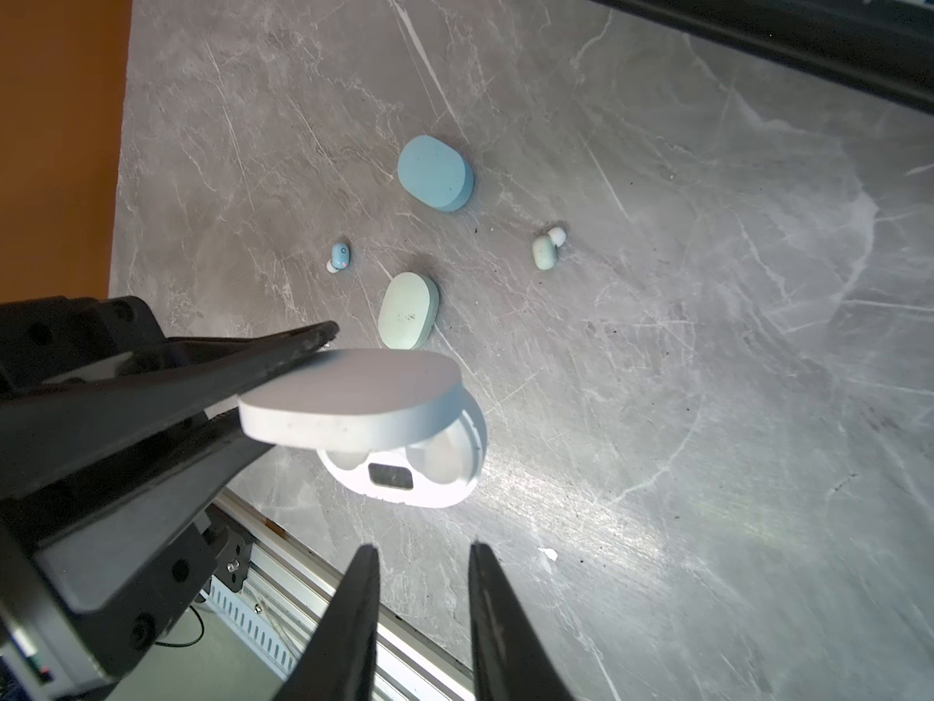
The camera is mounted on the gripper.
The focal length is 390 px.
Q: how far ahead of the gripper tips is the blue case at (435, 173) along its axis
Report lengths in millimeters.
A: The blue case at (435, 173) is 244 mm ahead.
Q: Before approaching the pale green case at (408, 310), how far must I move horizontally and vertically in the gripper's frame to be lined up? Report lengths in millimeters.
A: You'd move 8 mm to the left and 29 mm down.
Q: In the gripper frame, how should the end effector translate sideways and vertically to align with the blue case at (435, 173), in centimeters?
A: The in-plane displacement from the gripper axis to the blue case at (435, 173) amounts to 1.2 cm to the right and 6.0 cm up.
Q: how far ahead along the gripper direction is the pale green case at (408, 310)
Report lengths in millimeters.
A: It's 216 mm.
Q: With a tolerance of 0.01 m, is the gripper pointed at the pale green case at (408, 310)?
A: No.
